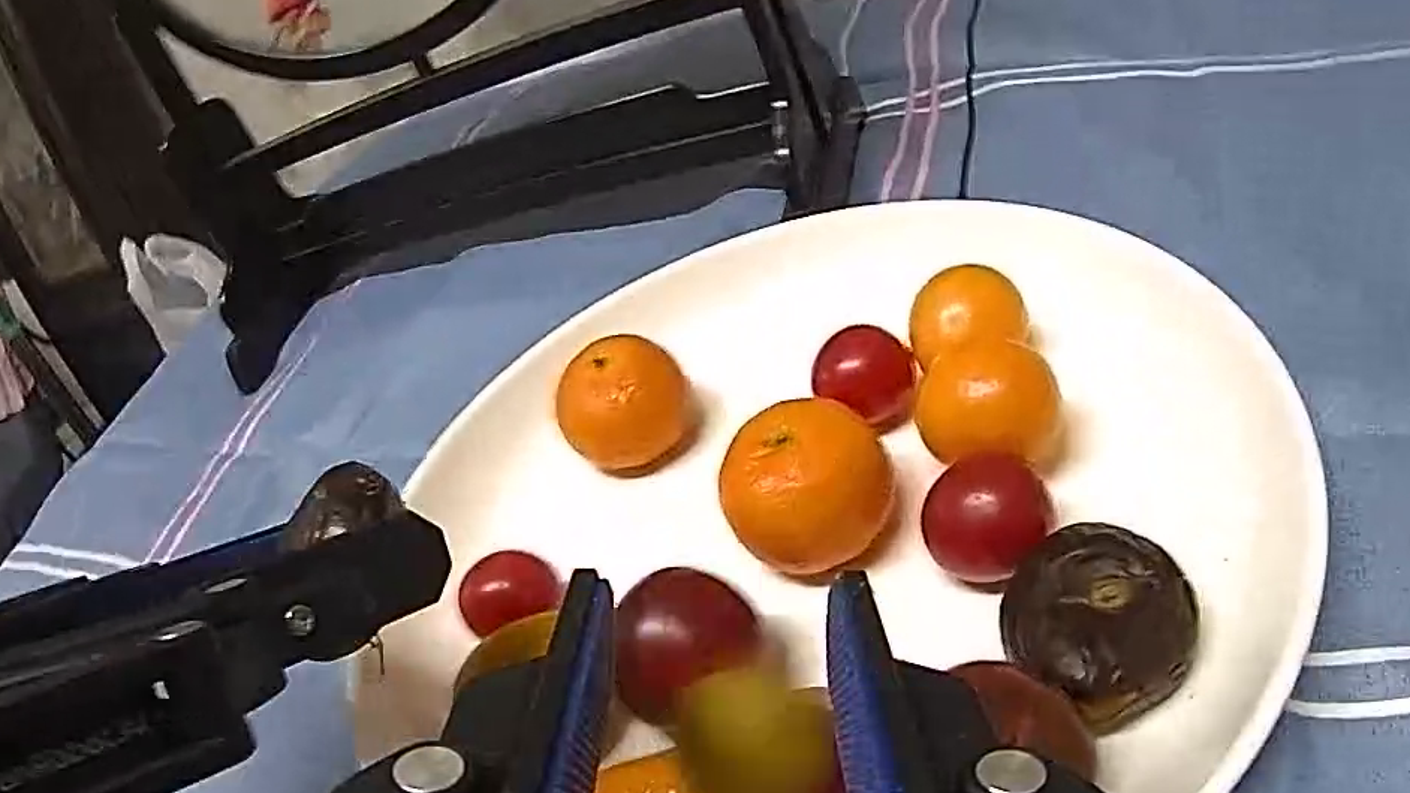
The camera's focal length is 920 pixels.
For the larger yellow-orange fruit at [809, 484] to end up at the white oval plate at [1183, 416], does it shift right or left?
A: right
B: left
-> A
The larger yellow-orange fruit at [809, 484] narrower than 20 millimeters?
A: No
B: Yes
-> A
